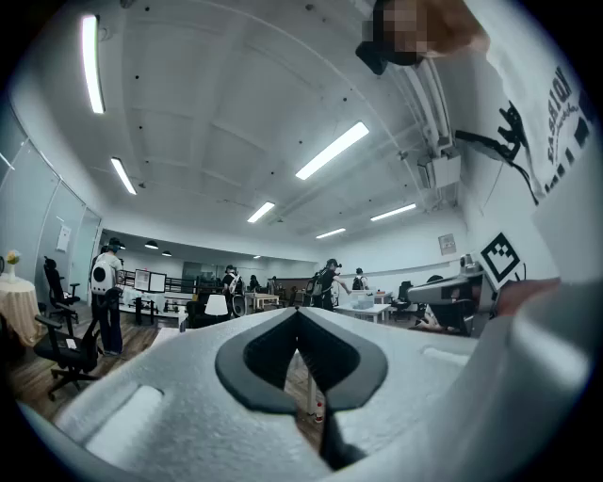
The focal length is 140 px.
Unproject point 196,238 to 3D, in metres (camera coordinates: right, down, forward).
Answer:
(-3.028, -0.001, 3.707)

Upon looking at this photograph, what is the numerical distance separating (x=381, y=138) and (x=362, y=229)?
356.2 cm

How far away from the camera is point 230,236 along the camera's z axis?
436.5 centimetres

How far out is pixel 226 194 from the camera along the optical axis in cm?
384.0

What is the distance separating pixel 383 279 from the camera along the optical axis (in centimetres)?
438.6

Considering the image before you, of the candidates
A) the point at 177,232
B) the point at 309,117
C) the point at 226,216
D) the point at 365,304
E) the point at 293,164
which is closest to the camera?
the point at 309,117

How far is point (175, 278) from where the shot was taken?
5.38 m

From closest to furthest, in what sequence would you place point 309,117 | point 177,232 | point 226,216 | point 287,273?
1. point 309,117
2. point 177,232
3. point 226,216
4. point 287,273

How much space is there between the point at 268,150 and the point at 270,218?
2758 mm

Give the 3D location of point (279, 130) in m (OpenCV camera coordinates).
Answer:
(-0.340, -1.924, 2.158)

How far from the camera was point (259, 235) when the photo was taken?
16.492ft

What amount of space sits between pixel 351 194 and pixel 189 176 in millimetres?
4368

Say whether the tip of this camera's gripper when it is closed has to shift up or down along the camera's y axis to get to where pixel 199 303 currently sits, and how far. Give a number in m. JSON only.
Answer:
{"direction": "down", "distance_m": 0.655}

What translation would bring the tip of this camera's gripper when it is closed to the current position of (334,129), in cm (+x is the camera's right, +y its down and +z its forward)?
(62.7, -197.0, 198.5)

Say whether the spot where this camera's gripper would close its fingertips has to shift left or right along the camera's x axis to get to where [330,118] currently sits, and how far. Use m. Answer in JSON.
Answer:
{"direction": "right", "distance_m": 0.512}

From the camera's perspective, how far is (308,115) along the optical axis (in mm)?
1884

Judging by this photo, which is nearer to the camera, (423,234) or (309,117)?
(309,117)

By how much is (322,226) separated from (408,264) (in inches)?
129.10

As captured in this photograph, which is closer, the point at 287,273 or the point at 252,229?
the point at 252,229

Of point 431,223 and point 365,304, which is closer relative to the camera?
point 365,304

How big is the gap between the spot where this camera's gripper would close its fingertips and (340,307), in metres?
2.77

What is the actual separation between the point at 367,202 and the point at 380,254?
75.65 inches

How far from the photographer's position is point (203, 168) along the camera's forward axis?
288.7 centimetres

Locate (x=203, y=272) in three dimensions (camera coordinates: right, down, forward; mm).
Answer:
(-4465, 1588, 5854)

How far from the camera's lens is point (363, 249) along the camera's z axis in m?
5.08

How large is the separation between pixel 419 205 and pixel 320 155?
3782 mm

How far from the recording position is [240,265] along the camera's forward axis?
6.31 m
